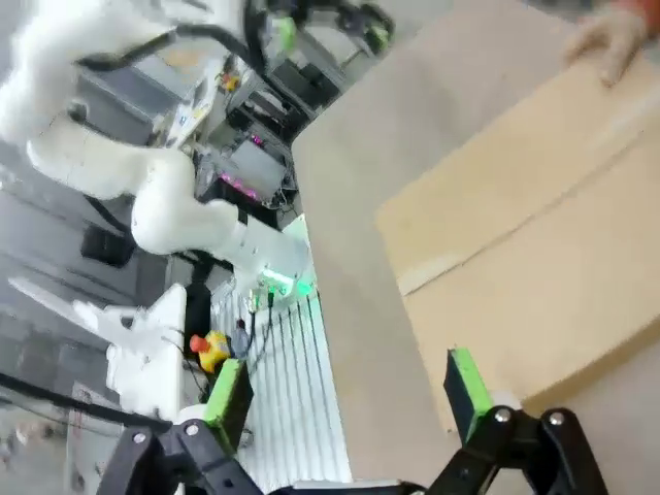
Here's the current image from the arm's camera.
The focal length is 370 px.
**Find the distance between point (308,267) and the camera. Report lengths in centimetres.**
The distance from the camera to point (308,267) is 81.1 centimetres.

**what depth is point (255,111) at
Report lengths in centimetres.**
The photo places point (255,111) at a depth of 203.7 centimetres.

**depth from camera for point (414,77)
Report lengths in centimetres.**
Point (414,77) has a depth from the camera of 64.3 centimetres.

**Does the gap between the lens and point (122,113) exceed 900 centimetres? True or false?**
False.

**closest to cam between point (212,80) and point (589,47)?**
Comparing point (212,80) with point (589,47), the nearer to the camera is point (589,47).

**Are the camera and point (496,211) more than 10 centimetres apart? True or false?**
True.

